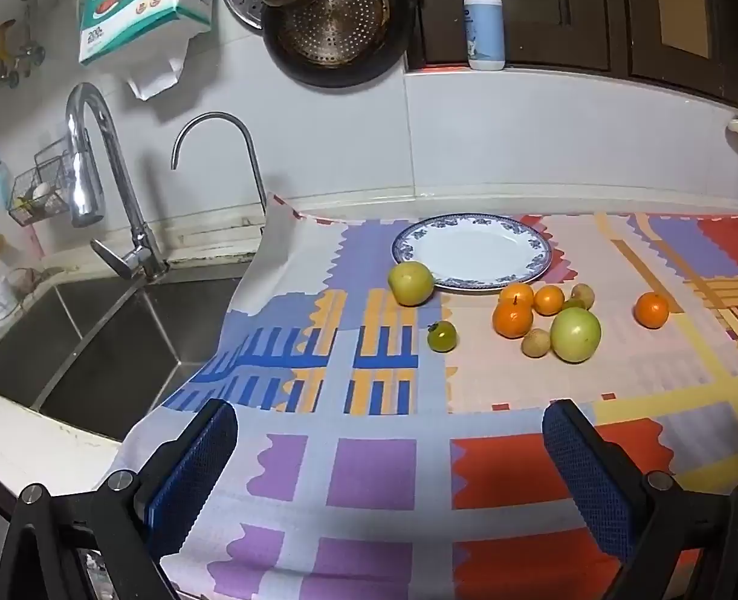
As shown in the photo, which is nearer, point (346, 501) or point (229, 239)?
point (346, 501)

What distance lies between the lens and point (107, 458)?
0.893ft

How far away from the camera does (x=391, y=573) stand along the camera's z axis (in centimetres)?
18.4

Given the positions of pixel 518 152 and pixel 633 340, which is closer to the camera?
pixel 633 340

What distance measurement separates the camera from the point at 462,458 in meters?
0.25

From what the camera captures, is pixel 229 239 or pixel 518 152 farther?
pixel 229 239

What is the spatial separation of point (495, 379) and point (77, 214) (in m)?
0.49

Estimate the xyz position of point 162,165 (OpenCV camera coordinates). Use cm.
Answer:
(-39.8, -25.4, 60.0)

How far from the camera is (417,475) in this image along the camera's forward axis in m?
0.24

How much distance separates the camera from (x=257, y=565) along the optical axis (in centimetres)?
19.1

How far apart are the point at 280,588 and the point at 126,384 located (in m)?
0.54

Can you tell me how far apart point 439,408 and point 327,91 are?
47.7cm

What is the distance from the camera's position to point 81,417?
439 millimetres

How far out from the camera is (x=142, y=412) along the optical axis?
1.896 feet

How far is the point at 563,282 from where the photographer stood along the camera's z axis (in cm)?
41.2

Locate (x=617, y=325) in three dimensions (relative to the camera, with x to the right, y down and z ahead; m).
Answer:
(0.265, 0.028, 0.333)

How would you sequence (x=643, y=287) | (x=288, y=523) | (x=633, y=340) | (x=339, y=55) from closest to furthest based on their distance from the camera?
(x=288, y=523) < (x=633, y=340) < (x=643, y=287) < (x=339, y=55)

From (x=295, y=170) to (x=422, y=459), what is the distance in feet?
1.64

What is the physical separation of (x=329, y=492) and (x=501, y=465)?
0.13 m

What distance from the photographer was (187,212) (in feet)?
2.15

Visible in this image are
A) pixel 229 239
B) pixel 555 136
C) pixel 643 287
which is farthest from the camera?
pixel 229 239

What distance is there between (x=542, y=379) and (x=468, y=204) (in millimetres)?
355

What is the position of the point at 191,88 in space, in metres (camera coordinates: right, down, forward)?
(-0.310, -0.361, 0.511)
